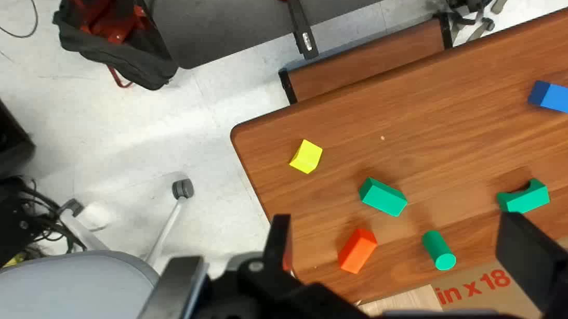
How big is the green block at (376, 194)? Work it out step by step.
Real size ≈ 6.8 cm
Opposite edges: (361, 187), (404, 207)
Size in pixels = √((404 − 361)² + (207 − 187)²) = 47 px
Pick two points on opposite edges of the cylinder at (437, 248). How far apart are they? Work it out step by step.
Real size ≈ 6.5 cm
Opposite edges: (427, 231), (449, 268)
Size in pixels = √((449 − 427)² + (268 − 231)²) = 43 px
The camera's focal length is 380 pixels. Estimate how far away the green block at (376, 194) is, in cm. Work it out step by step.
Distance from the camera = focal length × real size / size in pixels = 380 × 6.8 / 47 = 55.0 cm
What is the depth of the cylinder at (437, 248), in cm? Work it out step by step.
Distance from the camera = focal length × real size / size in pixels = 380 × 6.5 / 43 = 57.4 cm
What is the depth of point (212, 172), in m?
1.334
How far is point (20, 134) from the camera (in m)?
1.158
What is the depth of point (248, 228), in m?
1.456
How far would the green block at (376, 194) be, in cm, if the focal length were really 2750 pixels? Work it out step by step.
Distance from the camera = focal length × real size / size in pixels = 2750 × 6.8 / 47 = 397.9 cm
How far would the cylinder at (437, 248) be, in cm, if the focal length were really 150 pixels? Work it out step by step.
Distance from the camera = focal length × real size / size in pixels = 150 × 6.5 / 43 = 22.7 cm
